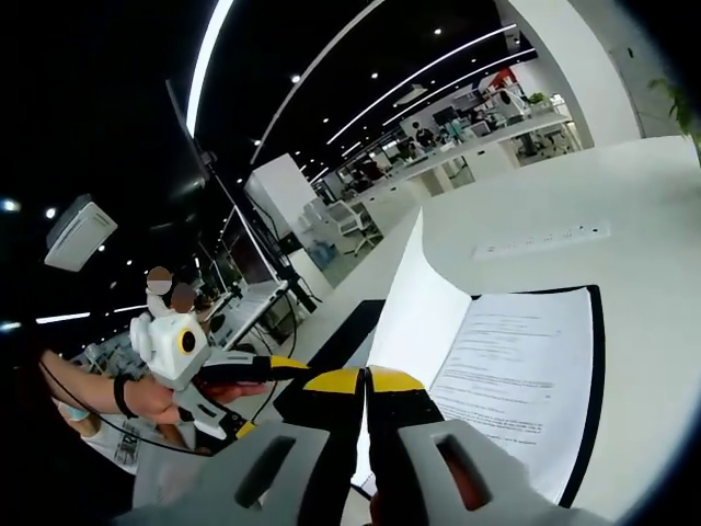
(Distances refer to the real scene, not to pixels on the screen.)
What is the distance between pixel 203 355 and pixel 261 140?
4284 millimetres

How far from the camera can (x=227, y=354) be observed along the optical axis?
0.773 feet

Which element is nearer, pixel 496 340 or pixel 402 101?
pixel 496 340

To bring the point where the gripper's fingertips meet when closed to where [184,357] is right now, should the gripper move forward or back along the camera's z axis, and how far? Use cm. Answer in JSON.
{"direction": "forward", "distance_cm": 4.3}

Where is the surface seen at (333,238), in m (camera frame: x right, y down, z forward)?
(-0.440, -0.499, 3.853)

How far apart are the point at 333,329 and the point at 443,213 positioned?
1.778 ft

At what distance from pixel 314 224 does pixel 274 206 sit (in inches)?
40.30

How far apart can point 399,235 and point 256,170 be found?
4445 millimetres

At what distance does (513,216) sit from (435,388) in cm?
43.9

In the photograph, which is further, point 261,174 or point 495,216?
point 261,174

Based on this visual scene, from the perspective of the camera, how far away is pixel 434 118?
4632 millimetres

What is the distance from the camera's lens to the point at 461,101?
352.2cm

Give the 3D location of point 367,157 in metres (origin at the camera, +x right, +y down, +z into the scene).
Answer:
(0.191, -2.731, 5.245)

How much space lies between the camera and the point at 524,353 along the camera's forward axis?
0.626 feet

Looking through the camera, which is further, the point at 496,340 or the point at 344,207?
the point at 344,207

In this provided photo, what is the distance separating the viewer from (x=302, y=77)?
7.193 ft

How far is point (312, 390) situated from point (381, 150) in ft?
19.27

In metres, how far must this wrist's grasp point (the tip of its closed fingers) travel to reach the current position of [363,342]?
0.29

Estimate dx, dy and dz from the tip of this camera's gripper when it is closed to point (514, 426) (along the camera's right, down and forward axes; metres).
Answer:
(0.133, 0.079, 0.008)

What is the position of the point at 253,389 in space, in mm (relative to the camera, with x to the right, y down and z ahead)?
(-131, 151, 236)

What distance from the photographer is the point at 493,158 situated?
1.73m

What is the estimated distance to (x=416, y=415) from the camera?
0.07 meters

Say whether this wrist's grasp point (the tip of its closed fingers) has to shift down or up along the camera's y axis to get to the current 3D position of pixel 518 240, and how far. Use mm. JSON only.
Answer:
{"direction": "up", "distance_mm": 115}

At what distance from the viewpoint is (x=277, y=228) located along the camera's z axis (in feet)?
15.16

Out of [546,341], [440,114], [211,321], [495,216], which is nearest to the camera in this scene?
[546,341]

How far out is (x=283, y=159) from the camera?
4531mm

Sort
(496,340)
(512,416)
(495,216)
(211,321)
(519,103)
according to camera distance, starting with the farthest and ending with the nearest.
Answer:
(519,103) → (211,321) → (495,216) → (496,340) → (512,416)
